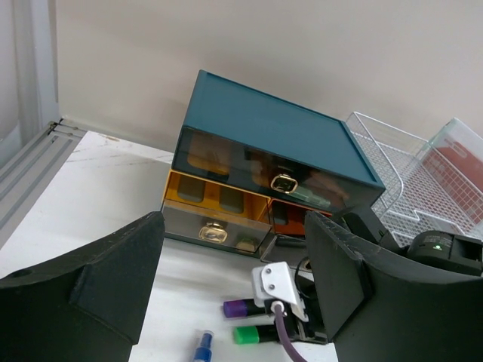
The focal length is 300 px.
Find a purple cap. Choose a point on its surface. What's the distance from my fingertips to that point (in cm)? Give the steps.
Where the fingertips would meet: at (232, 217), depth ≈ 14.9 cm
Purple cap: at (234, 308), depth ≈ 45.5 cm
Ahead = object depth - fingertip depth = 45.5 - 14.9 = 30.6 cm
Right of the fingertips ≈ -0.9 cm
Down from the fingertips ≈ 17.5 cm
Straight-line distance = √(ahead² + right² + down²) = √(30.6² + (-0.9)² + 17.5²) = 35.3 cm
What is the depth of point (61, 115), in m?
0.70
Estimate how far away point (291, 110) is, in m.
0.58
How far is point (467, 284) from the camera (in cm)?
4.2
